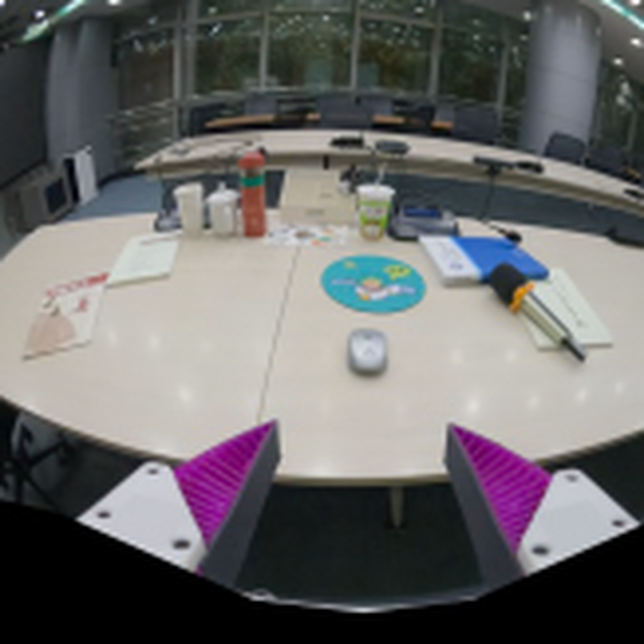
Operator: From where this photo was taken, how far away is the light wooden table at (199, 353), in cm? Just the number.
Robot: 56.6
Operator: Looking at this photo, is the red can at (254, 211) farther from the camera than the small grey mouse at (365, 353)?
Robot: yes
Operator: How much is the distance from the small grey mouse at (365, 353) to the red can at (254, 211), in cm? Just the number.
Robot: 52.8
Operator: Give the depth of the spot at (578, 377) relative to the camera. Report lengths in cm. Just the number.
Robot: 49.0
Operator: How far does the camera sit from the spot at (397, 563), in cm? Just the number.
Robot: 108.0
Operator: From where the camera sits, does the spot at (551, 120) lie nearer than the spot at (80, 314)?
Robot: no
Operator: Q: distance between the spot at (302, 464) and the light wooden table at (199, 353), in cm? Just the number.
Robot: 27.0
